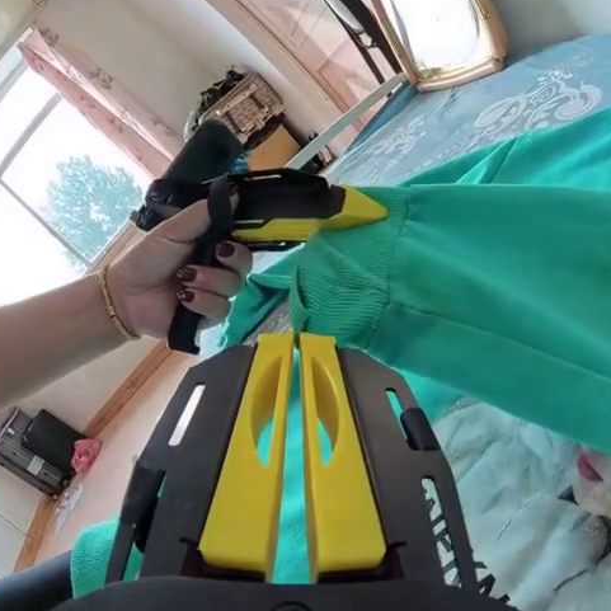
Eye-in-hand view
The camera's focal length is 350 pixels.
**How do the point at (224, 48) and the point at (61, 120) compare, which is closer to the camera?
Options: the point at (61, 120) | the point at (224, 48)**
the point at (224, 48)

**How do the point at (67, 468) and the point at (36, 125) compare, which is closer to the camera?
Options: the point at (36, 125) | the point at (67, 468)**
the point at (36, 125)

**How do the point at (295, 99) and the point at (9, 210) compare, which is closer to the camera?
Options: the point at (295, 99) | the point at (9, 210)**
the point at (295, 99)

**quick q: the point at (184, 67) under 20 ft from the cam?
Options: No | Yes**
Yes

